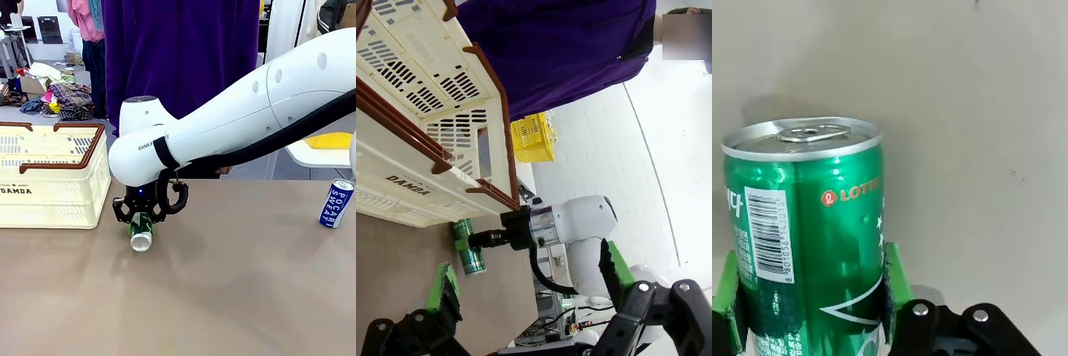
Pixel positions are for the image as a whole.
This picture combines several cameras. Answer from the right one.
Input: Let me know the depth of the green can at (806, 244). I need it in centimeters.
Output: about 11.9 cm
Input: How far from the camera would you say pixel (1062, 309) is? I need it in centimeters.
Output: about 18.7 cm
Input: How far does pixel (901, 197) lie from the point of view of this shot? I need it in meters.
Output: about 0.159 m
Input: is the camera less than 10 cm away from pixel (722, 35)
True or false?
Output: false
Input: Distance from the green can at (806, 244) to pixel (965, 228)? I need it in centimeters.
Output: about 7.4 cm
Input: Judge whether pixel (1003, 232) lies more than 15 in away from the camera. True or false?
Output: false
